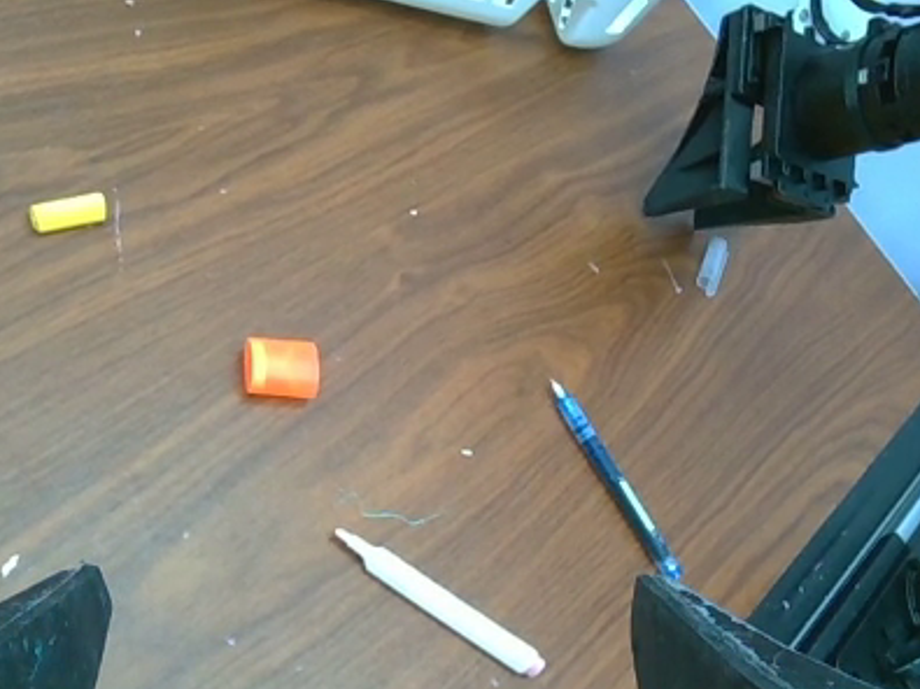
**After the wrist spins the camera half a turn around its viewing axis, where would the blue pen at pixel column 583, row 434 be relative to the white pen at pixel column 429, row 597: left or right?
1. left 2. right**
1

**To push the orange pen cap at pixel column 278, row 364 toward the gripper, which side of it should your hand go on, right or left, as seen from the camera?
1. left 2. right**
1

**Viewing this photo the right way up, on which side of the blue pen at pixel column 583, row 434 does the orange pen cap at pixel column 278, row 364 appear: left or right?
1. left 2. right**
1

